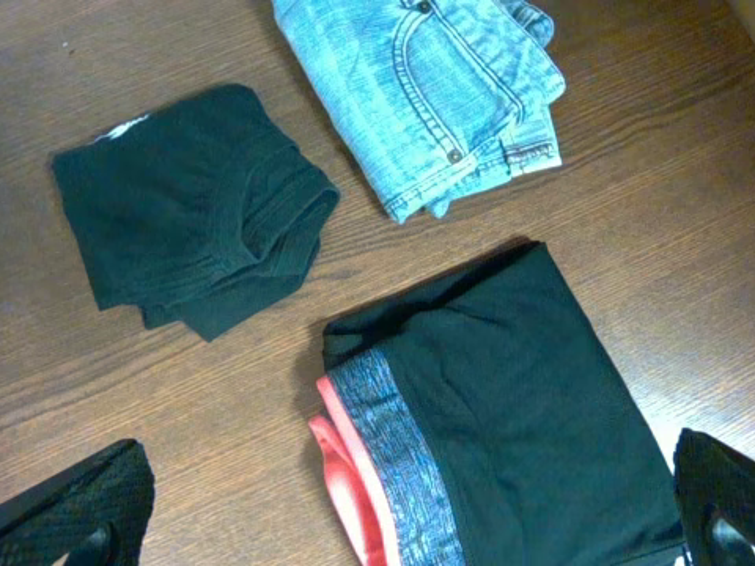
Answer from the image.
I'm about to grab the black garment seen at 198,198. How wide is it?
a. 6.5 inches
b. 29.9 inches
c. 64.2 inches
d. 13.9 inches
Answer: a. 6.5 inches
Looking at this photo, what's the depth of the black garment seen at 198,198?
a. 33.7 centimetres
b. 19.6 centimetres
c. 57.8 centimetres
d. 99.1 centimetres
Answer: a. 33.7 centimetres
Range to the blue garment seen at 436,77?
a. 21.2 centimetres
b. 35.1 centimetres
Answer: b. 35.1 centimetres
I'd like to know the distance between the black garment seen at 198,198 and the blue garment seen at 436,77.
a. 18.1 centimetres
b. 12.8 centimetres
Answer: a. 18.1 centimetres
